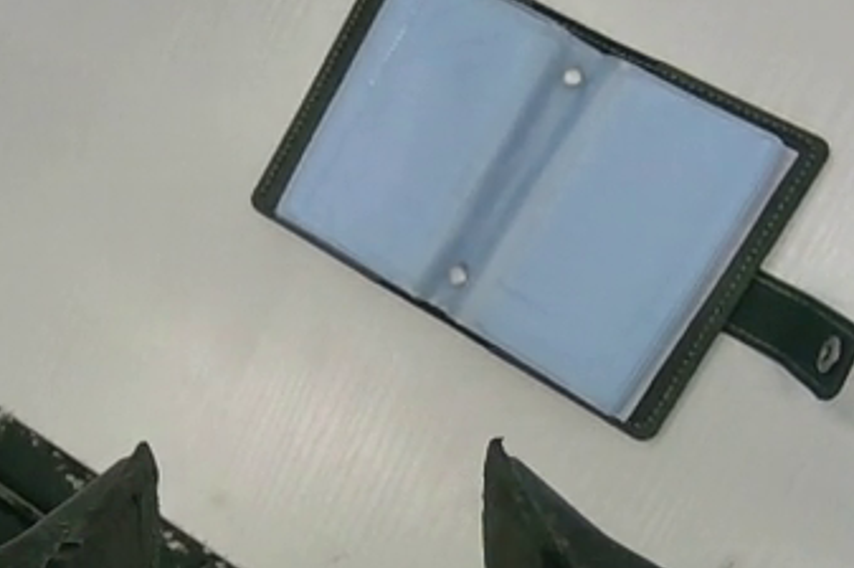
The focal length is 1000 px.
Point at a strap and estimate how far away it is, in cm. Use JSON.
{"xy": [802, 328], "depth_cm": 28.3}
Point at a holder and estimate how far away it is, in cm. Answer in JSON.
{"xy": [543, 219], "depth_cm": 31.3}
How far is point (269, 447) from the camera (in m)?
0.354
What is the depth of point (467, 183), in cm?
32.0
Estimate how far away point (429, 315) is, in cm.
33.4
